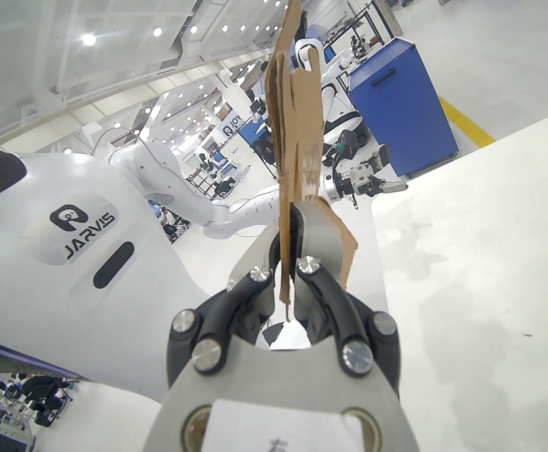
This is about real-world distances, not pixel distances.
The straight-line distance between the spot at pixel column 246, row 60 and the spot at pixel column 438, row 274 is 7.4 m.
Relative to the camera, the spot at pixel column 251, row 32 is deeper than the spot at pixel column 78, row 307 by 5.4 m.
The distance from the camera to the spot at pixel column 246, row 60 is 5.9 m.
